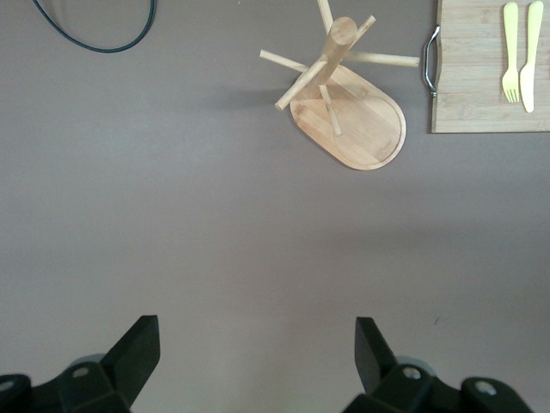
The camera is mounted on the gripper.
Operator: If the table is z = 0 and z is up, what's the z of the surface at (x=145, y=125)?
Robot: 0.0 cm
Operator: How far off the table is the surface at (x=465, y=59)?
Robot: 1.7 cm
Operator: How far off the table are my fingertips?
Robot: 45.8 cm
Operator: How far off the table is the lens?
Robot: 61.1 cm
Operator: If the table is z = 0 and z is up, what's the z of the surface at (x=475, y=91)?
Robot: 1.7 cm
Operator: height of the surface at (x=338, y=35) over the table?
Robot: 29.0 cm
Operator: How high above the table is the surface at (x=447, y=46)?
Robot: 1.7 cm
